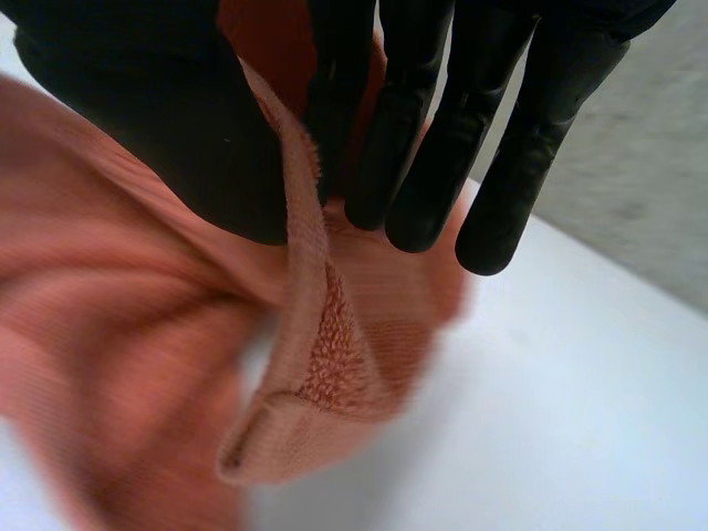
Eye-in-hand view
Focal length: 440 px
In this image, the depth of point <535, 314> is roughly 43.9 cm.
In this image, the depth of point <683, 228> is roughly 55.4 cm.
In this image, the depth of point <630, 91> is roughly 54.9 cm.
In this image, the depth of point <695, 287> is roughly 56.2 cm.
